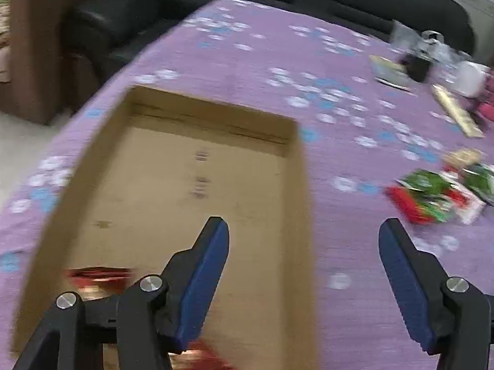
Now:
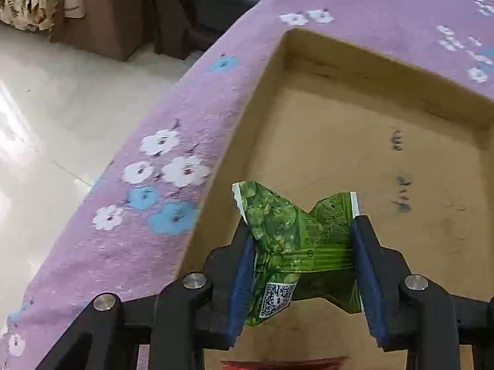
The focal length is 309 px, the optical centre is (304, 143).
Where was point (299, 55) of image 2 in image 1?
[140, 104]
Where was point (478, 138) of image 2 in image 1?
[281, 150]
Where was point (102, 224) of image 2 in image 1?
[18, 210]
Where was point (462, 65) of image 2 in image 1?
[283, 96]
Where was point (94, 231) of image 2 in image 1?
[14, 214]
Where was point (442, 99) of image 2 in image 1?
[244, 123]
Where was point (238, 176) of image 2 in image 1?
[94, 179]
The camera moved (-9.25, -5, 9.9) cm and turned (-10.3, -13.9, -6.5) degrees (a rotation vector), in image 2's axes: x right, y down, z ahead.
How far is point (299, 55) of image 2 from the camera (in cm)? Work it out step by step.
Match in image 1: (140, 104)
Lens distortion: too large to triangulate
Depth by eye: about 23.3 cm
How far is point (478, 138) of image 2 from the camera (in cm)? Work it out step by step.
Match in image 1: (281, 150)
Lens distortion: too large to triangulate
Depth by eye: about 24.5 cm
